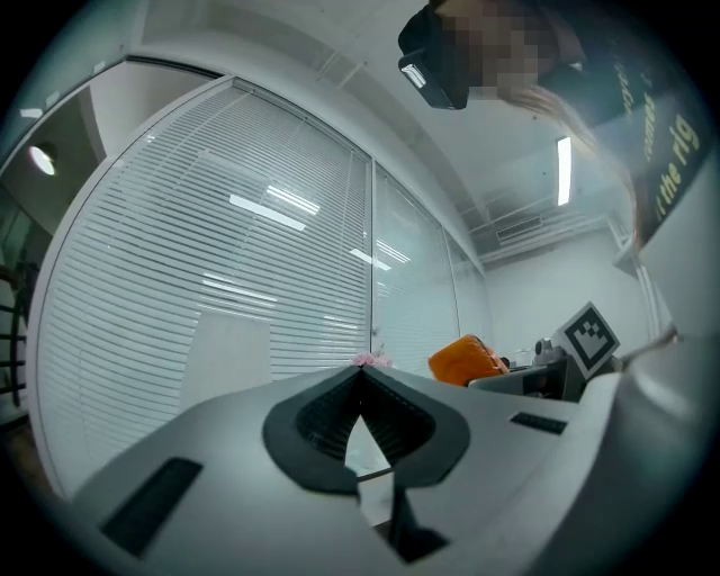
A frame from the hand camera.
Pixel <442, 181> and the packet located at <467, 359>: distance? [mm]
2916 mm
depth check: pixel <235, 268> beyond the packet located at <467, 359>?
yes
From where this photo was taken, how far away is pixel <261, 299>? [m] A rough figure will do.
0.46 m
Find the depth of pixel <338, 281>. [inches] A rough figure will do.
26 in
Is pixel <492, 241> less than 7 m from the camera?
yes
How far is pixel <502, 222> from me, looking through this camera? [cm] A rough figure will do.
259 cm
